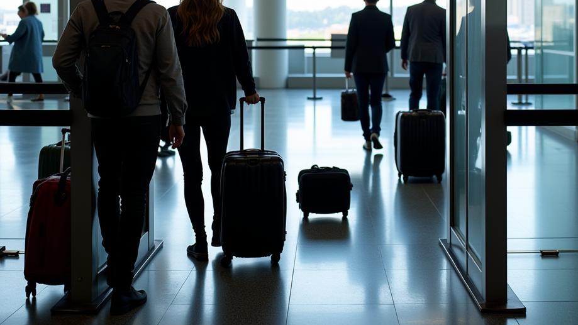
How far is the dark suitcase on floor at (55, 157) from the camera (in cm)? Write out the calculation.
Edges: (69, 129), (38, 179)
True span ≈ 38.6 cm
Apparent span = √((69 − 38)² + (179 − 129)²) = 59 px
Focal length ≈ 780 px
Distance = focal length × true span ÷ apparent span = 780 × 38.6 ÷ 59 = 510.3 cm
